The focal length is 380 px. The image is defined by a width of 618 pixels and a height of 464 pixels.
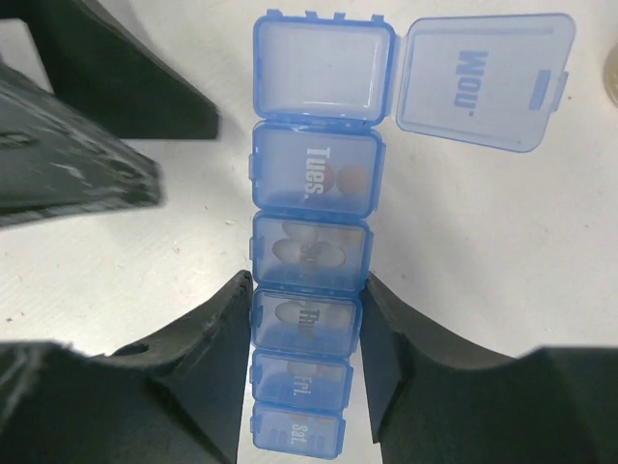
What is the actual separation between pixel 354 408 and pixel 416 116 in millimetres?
160

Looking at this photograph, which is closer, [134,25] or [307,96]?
[307,96]

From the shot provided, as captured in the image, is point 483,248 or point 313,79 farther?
point 483,248

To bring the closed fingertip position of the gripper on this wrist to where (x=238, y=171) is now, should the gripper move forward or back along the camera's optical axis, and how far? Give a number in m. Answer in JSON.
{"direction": "forward", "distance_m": 0.066}

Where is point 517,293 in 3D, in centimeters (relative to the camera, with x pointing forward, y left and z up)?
(20.1, -11.1, -3.2)

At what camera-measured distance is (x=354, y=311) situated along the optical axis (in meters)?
0.13

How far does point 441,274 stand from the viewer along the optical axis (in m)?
0.20

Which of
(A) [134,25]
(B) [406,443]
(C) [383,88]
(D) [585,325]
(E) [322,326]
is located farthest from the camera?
(A) [134,25]

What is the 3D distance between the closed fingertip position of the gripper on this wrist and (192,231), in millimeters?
97

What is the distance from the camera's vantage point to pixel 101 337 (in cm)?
22.0

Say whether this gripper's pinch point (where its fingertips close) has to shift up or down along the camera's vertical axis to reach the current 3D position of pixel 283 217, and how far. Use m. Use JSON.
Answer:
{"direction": "up", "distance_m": 0.023}

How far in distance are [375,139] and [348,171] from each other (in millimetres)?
12

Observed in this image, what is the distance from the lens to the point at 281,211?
121 millimetres

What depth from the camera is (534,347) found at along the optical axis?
0.20m

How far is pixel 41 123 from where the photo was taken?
0.10 m

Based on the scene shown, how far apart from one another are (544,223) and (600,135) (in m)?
0.06

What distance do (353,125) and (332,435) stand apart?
12.1 centimetres

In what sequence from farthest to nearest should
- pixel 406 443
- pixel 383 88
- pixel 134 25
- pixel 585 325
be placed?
pixel 134 25, pixel 585 325, pixel 383 88, pixel 406 443

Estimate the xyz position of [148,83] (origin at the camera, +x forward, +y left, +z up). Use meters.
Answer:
(0.166, 0.072, 0.067)

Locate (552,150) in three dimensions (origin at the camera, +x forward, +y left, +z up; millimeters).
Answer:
(201, -131, 46)

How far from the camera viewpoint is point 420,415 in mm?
67

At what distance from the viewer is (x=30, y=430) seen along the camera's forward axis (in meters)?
0.03

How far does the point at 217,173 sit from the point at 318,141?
0.391 ft

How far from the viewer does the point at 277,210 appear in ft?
0.40

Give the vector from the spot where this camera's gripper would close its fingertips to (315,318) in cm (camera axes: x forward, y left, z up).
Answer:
(-1.5, -0.3, -1.2)

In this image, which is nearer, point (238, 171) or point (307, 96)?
point (307, 96)
